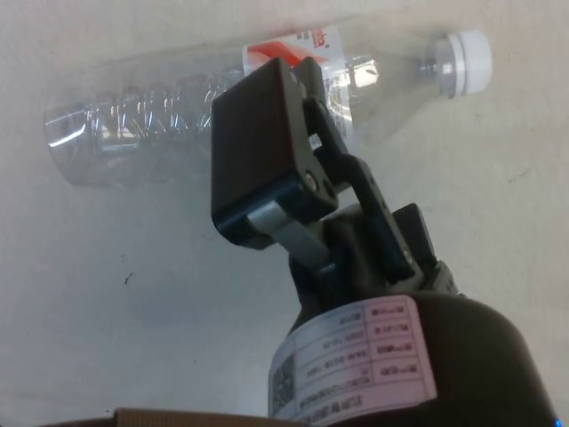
<question>Depth comparison between the spot at (392,146) and the spot at (177,113): which is farther?</question>
<answer>The spot at (392,146)</answer>
<question>Say which is more distant from the camera: the spot at (146,79) or the spot at (76,304).</question>
<answer>The spot at (76,304)</answer>
<question>Please tell me the depth of the spot at (492,229) as seen from the camera. Measure in cm.</question>
<answer>41.2 cm</answer>
